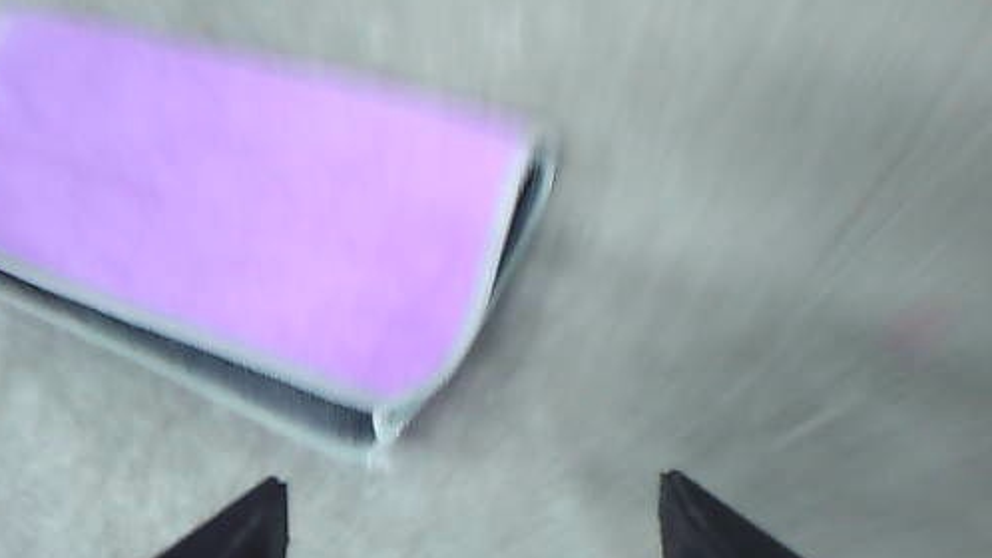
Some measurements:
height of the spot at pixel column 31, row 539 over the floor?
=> 0 millimeters.
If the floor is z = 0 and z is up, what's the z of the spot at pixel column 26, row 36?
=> 17 millimeters.
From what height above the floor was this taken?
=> 258 millimeters.
